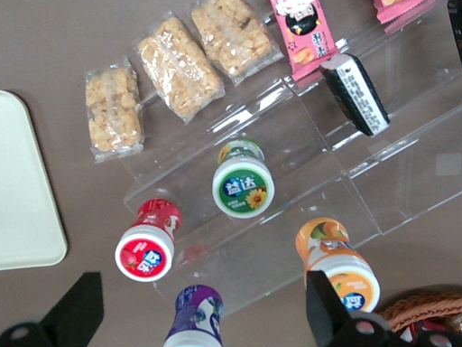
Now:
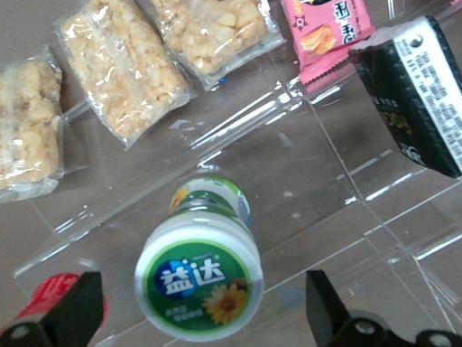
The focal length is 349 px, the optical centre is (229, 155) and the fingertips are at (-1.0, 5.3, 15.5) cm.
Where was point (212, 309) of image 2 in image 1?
[250, 201]
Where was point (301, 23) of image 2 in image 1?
[293, 46]
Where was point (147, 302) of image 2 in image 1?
[219, 199]
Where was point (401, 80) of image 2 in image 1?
[341, 88]
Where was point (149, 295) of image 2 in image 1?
[220, 195]
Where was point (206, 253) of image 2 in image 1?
[247, 174]
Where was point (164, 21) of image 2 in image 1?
[207, 42]
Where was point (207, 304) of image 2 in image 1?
[247, 199]
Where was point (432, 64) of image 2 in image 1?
[356, 80]
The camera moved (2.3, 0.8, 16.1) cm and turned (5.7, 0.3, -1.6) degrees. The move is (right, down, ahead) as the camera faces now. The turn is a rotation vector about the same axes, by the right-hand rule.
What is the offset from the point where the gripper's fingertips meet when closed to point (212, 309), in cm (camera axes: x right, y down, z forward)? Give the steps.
Match in image 1: (250, 201)
Lens distortion: small
Without the rotation = (250, 201) rotated by (-5.7, -0.3, 1.6) degrees = (247, 237)
Parallax in y = 237 - 309 = -72 px
Pixels from centre = 237 - 155 = 82 px
Depth = (focal length * move down - pixels from centre * move ahead) / parallax = (349 * 0.8 - 82 * 16.1) / (-72) = (279.2 - 1320.2) / (-72) = -1041 / (-72) = 14.5 cm
Right of the camera = (x - centre x) * depth / focal length = (212 - 229) * 14.5 / 349 = -0.7 cm
Down from the camera = (y - centre y) * depth / focal length = (309 - 155) * 14.5 / 349 = 6.4 cm
From the fingertips = (right, down, depth) - fingertips = (-0.7, 6.4, 14.5) - (-1.0, 5.3, 15.5) = (0.3, 1.1, -1.0) cm
Between the fingers? yes
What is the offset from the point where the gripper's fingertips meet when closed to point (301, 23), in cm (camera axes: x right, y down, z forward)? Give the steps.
Match in image 1: (293, 46)
Lens distortion: small
Without the rotation = (293, 46) rotated by (-5.7, -0.3, 1.6) degrees = (292, 85)
Parallax in y = 85 - 23 = 62 px
Pixels from centre = 85 - 155 = -70 px
Depth = (focal length * move down - pixels from centre * move ahead) / parallax = (349 * 0.8 - (-70) * 16.1) / 62 = (279.2 - (-1127)) / 62 = 1406.2 / 62 = 22.7 cm
Right of the camera = (x - centre x) * depth / focal length = (301 - 229) * 22.7 / 349 = 4.7 cm
Down from the camera = (y - centre y) * depth / focal length = (23 - 155) * 22.7 / 349 = -8.6 cm
From the fingertips = (right, down, depth) - fingertips = (4.7, -8.6, 22.7) - (-1.0, 5.3, 15.5) = (5.7, -13.9, 7.2) cm
Between the fingers? no
